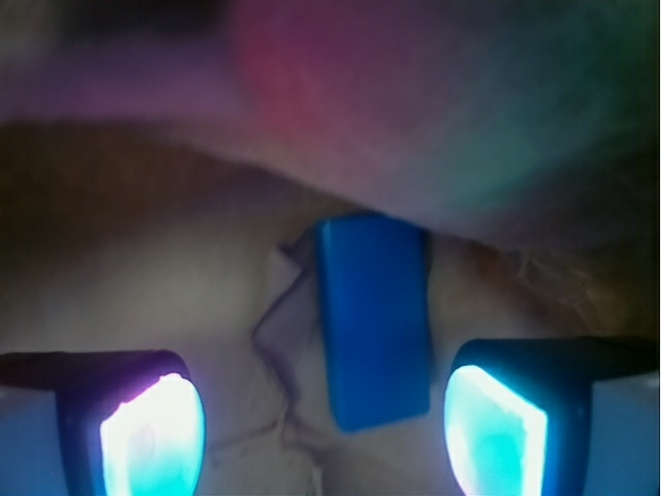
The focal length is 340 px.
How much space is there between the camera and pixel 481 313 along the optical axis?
3.84 inches

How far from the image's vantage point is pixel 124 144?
0.289ft

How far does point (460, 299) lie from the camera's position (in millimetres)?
97

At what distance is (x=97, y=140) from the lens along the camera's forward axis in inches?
3.42

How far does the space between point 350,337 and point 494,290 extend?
0.150 ft

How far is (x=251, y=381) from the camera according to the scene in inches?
3.78

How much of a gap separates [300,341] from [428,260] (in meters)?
0.043

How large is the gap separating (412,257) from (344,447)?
0.060 meters

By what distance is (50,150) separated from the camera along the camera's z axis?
85 mm

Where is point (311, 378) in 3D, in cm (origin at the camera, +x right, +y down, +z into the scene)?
(-0.1, 3.6, 9.8)

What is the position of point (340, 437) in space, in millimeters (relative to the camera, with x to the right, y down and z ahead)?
(8, 55, 99)

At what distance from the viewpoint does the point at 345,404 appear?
8.6 cm

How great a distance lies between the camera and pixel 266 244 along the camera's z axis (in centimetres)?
9.5

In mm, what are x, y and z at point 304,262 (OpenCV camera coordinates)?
(-3, 3, 95)

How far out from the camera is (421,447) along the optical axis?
101 millimetres

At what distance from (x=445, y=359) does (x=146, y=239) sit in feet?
0.298

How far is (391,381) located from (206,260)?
0.194 feet
